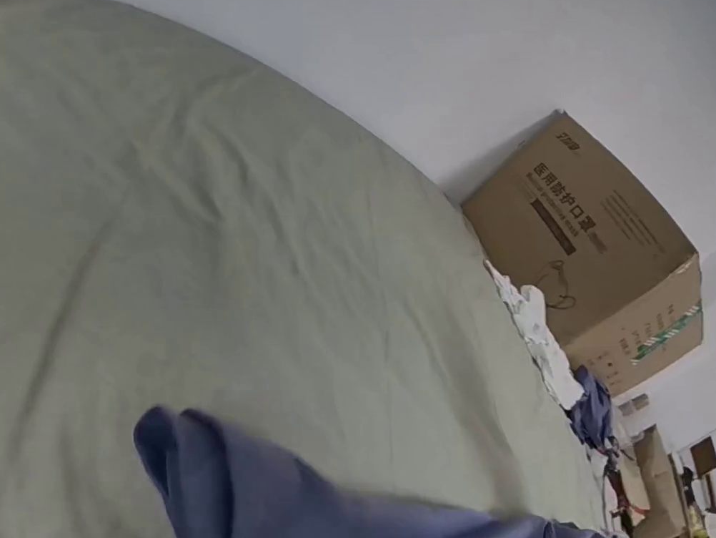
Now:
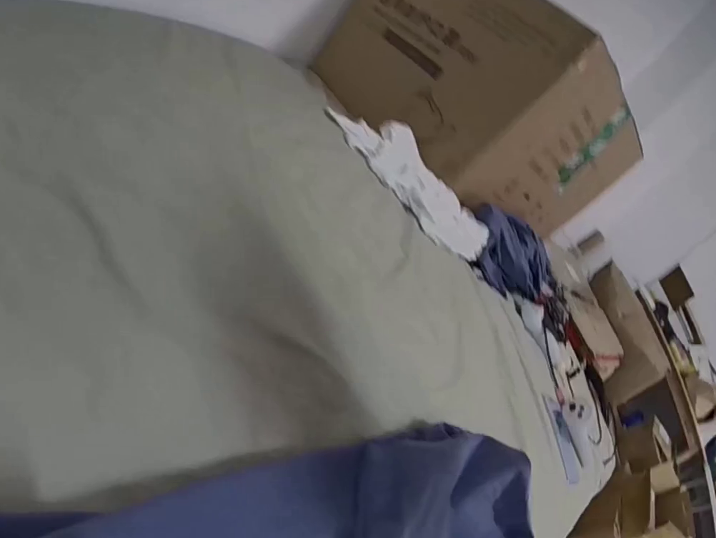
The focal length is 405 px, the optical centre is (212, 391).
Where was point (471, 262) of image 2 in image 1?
[567, 411]
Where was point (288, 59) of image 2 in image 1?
[450, 199]
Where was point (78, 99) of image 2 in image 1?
[372, 213]
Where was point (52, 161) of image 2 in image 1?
[384, 268]
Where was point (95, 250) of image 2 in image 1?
[427, 354]
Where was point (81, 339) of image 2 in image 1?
[436, 416]
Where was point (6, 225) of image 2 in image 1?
[382, 313]
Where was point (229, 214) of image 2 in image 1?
[469, 348]
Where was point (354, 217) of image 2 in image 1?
[514, 364]
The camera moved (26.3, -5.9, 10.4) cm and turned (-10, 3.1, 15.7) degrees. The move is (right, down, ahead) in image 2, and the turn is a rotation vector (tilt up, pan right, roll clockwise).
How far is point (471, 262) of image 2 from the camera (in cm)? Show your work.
In image 1: (567, 411)
Lens distortion: too large to triangulate
Depth ≈ 59.2 cm
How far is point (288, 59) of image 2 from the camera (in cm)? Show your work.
In image 1: (450, 199)
Lens distortion: too large to triangulate
Depth ≈ 80.2 cm
